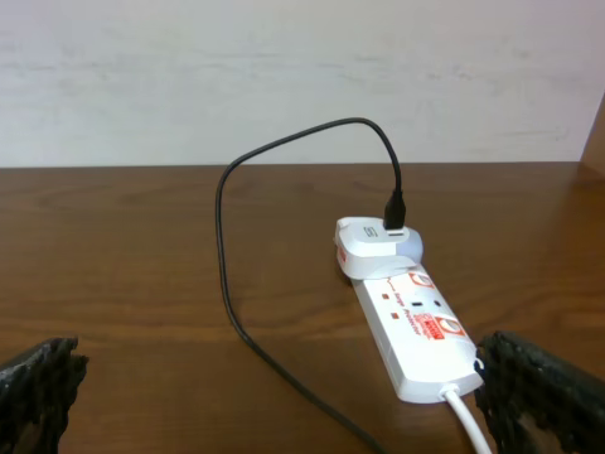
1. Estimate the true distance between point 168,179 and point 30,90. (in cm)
approx. 21.8 centimetres
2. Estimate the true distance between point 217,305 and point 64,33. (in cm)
approx. 41.2 centimetres
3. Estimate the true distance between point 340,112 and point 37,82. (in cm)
approx. 41.7 centimetres
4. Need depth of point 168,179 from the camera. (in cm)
approx. 55.0 centimetres
